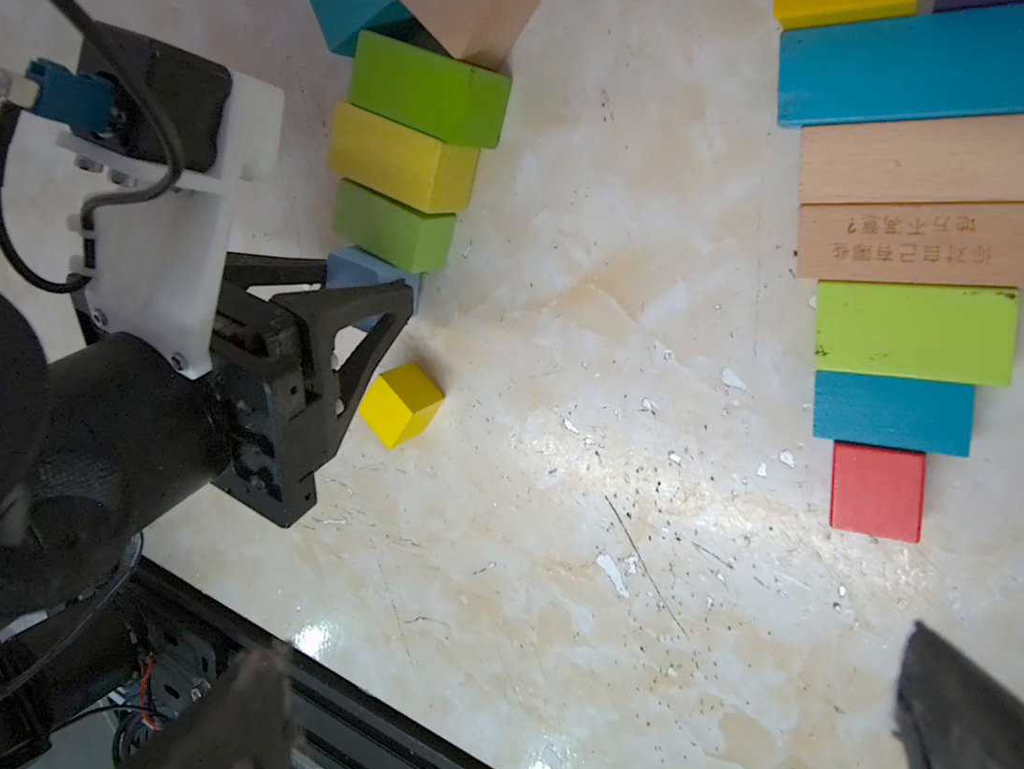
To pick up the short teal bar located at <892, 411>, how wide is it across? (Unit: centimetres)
2.3cm
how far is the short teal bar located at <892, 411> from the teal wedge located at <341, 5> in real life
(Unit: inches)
10.6in
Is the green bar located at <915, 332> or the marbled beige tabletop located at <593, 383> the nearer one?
the green bar
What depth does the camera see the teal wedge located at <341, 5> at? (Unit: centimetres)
27.2cm
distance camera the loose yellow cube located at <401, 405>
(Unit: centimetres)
29.9cm
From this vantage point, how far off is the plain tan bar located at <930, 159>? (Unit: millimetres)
204mm
